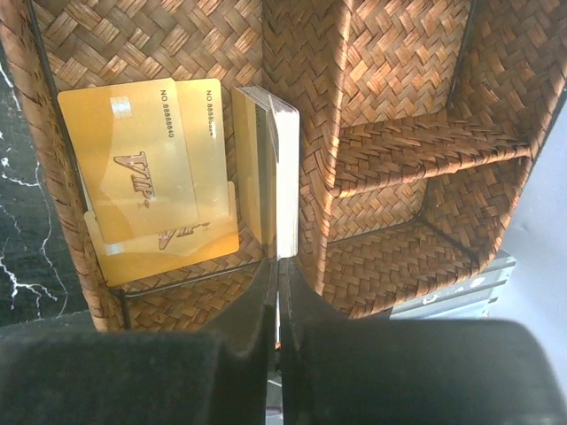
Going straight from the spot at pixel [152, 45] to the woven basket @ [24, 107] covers 9.2 cm.
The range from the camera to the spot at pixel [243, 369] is 4.5 cm.
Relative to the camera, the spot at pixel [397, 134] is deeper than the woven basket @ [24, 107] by 13.8 cm.
